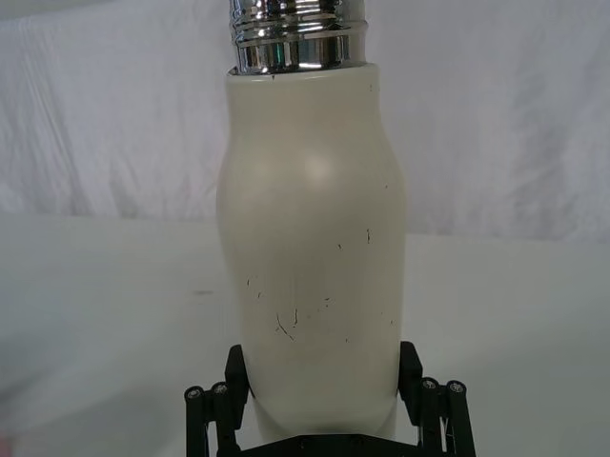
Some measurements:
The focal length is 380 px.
- Distance of the spot at pixel <589, 237> from camera < 100 centimetres?
- Yes.
- Distance of the spot at pixel <500, 249> from camera < 79 centimetres?
- Yes.
- Distance of the spot at pixel <590, 349> from camera < 10 centimetres?
- No.
- Distance of the spot at pixel <590, 273> from camera < 30 centimetres?
- No.
- Distance of the spot at pixel <132, 41> from camera < 90 centimetres?
- Yes.
